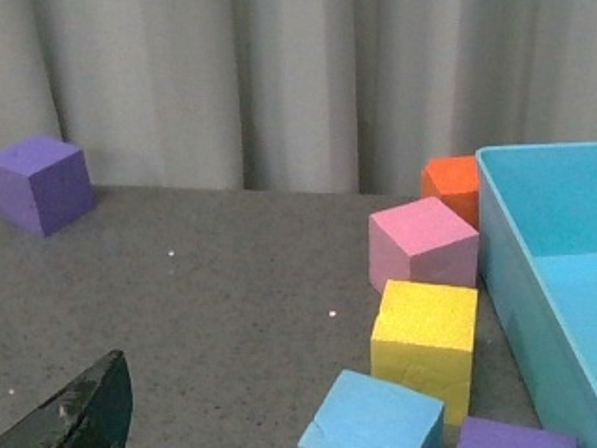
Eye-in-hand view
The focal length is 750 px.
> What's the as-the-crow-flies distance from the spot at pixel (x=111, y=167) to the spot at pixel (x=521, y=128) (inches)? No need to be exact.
Straight line: 16 inches.
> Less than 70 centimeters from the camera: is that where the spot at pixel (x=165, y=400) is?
Yes.
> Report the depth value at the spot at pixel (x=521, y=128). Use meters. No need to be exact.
It's roughly 0.72 meters from the lens.
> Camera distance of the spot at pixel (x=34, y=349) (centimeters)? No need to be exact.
Depth: 54 centimeters.
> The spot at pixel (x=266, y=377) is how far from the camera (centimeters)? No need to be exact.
Estimated at 50 centimeters.
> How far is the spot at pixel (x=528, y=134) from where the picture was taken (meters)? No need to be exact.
0.72 meters, roughly.
